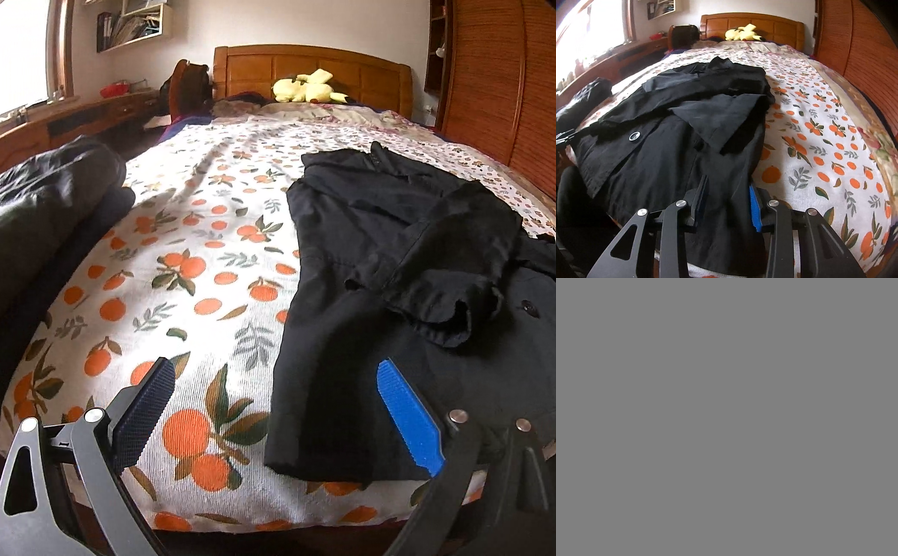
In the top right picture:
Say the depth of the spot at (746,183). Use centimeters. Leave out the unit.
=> 11.2
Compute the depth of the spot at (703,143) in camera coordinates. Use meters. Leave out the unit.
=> 0.169
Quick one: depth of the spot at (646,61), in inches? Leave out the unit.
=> 45.6
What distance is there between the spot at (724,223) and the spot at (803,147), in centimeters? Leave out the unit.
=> 16.1
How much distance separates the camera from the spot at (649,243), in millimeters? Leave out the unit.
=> 47
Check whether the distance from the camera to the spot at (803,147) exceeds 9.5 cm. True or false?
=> True.
